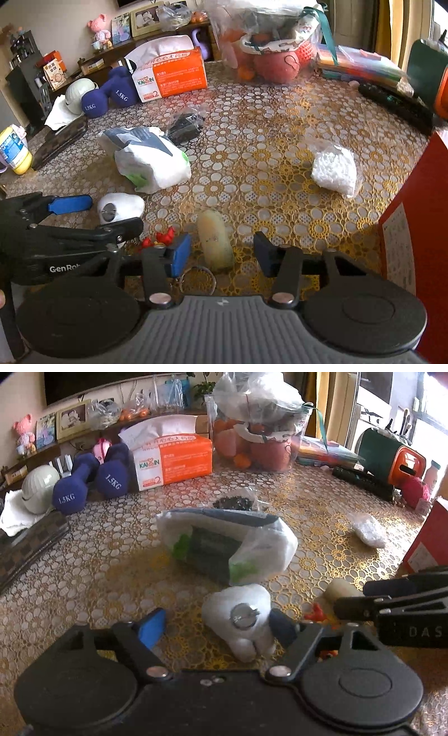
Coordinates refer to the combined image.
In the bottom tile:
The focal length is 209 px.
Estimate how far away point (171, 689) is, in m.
0.053
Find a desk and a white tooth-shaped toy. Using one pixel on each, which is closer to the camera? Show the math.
Desk: pixel (112, 545), depth ≈ 21.9 cm
White tooth-shaped toy: pixel (238, 618), depth ≈ 13.3 cm
Compare the depths: 13.3 < 21.9
Closer: white tooth-shaped toy
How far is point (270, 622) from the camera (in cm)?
13.2
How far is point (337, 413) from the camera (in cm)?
105.5
